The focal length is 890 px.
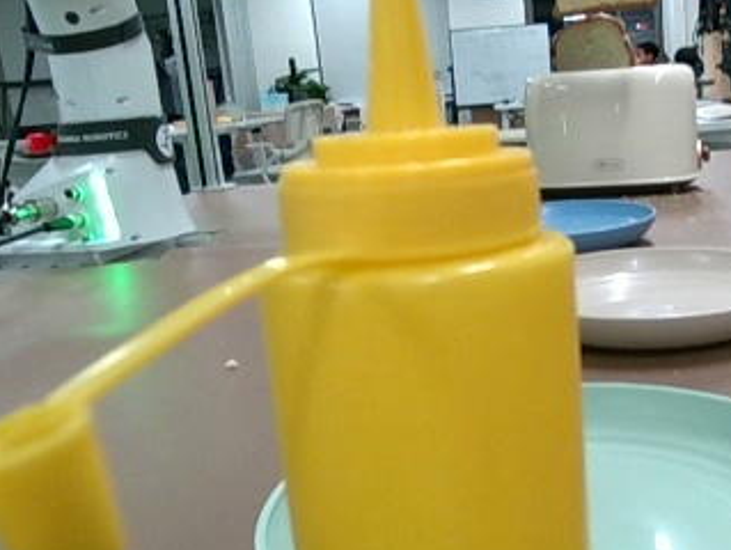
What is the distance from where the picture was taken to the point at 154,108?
3.588ft

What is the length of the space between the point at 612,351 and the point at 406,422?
0.412 m

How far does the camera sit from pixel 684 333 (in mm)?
477

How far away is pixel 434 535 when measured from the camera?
12.1cm

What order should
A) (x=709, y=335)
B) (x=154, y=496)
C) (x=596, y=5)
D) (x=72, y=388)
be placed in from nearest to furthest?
(x=72, y=388), (x=154, y=496), (x=709, y=335), (x=596, y=5)

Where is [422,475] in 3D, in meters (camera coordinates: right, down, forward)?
(0.008, 0.027, 0.119)

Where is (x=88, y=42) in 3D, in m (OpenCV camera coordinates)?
(-0.295, -0.252, 1.035)

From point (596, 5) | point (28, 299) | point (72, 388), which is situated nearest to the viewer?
point (72, 388)

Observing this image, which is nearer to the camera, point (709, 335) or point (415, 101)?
point (415, 101)

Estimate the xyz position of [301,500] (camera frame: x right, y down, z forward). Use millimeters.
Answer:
(-9, 33, 133)

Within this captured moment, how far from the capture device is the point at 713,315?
46.8cm

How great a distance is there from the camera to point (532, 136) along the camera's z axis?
47.72 inches

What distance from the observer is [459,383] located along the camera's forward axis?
117mm

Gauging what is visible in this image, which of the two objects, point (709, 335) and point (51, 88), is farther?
point (51, 88)

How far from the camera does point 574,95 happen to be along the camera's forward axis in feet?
3.767

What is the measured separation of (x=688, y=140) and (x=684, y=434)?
0.883 meters

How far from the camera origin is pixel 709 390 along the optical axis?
42.7 centimetres

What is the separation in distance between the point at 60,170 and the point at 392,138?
40.21 inches

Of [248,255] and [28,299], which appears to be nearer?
[28,299]

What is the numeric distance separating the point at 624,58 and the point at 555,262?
3.758 feet

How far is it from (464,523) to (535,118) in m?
1.129

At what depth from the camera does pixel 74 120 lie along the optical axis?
106.5 centimetres

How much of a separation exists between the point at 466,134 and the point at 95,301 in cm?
73.0
